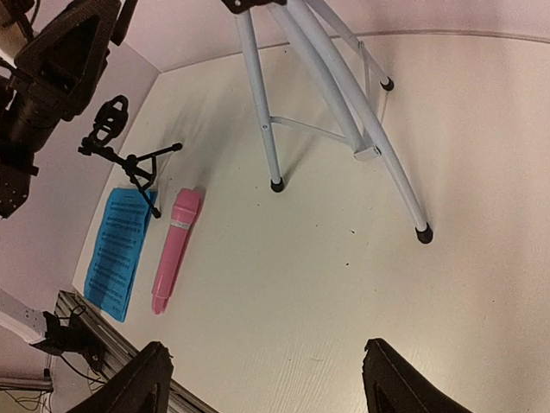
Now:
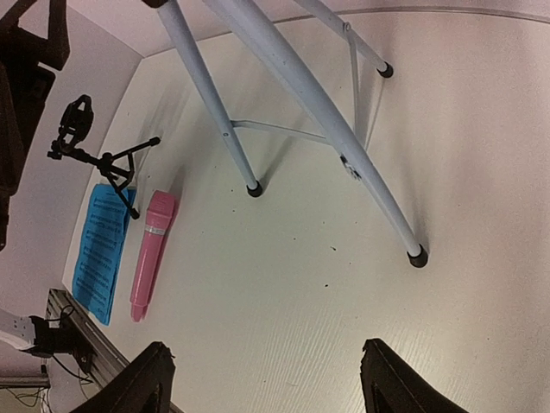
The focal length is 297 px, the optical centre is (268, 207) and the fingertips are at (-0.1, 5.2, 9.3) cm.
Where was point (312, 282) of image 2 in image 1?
[333, 262]
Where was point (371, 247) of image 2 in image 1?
[385, 228]
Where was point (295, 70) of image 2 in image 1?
[341, 67]
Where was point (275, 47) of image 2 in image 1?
[329, 49]
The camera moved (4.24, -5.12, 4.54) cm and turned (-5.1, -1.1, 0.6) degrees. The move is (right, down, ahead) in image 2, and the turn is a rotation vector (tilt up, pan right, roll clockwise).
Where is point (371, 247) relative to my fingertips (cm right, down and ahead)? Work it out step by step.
Match in image 1: (385, 228)
Lens distortion: small
With the camera's turn undone = (385, 228) rotated by (5.1, 1.1, -0.6) degrees = (391, 200)
Parallax in y = 200 - 247 = -47 px
Pixels from centre = 200 - 207 = -7 px
Depth = (focal length · move down - pixels from centre · move ahead) / parallax = (297 · (-5.12) - (-7) · 4.54) / (-47) = (-1520.64 - (-31.78)) / (-47) = -1488.86 / (-47) = 31.7 cm
Right of the camera ≈ 11.5 cm
Down from the camera ≈ 4.4 cm
Offset = (right, down, depth) - fingertips = (11.5, 4.4, 31.7) - (-0.1, 5.2, 9.3) = (11.6, -0.8, 22.4) cm
Between the fingers? no
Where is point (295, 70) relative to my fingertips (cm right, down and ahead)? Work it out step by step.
Match in image 1: (341, 67)
Lens distortion: too large to triangulate
Depth by eye ≈ 14.2 cm
Right of the camera ≈ 1.4 cm
Down from the camera ≈ -7.1 cm
Offset = (right, down, depth) - fingertips = (1.4, -7.1, 14.2) - (-0.1, 5.2, 9.3) = (1.5, -12.3, 4.9) cm
Between the fingers? no
